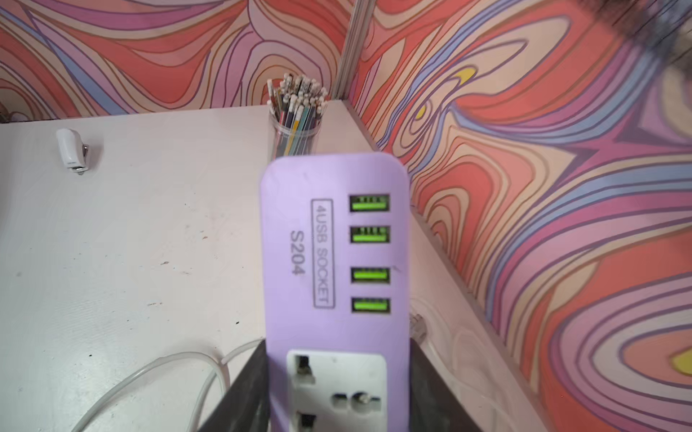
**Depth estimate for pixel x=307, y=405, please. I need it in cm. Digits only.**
8.7

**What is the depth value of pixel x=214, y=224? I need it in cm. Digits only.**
41.1

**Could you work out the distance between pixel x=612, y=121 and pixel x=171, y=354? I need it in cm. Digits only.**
60.5

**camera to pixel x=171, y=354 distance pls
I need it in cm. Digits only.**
31.1

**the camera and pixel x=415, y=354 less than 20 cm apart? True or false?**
True.

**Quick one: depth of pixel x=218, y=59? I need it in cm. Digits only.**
53.4

